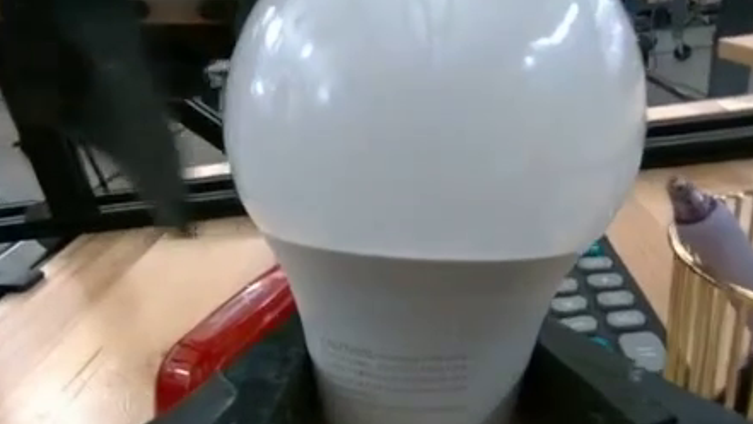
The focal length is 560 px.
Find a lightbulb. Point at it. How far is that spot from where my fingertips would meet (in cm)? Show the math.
Where the fingertips would meet: pixel (411, 335), depth ≈ 10.9 cm
Lightbulb: pixel (436, 91), depth ≈ 5.7 cm
Forward = object depth − fingertip depth = 5.7 − 10.9 = -5.2 cm
Right of the fingertips ≈ -0.3 cm
Down from the fingertips ≈ -3.4 cm
Total distance = √(forward² + right² + down²) = √((-5.2)² + (-0.3)² + (-3.4)²) = 6.2 cm
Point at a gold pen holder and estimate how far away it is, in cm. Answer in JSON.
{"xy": [721, 322], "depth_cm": 14.2}
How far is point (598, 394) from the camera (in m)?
0.068
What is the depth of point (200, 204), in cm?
51.9
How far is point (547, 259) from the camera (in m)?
0.065
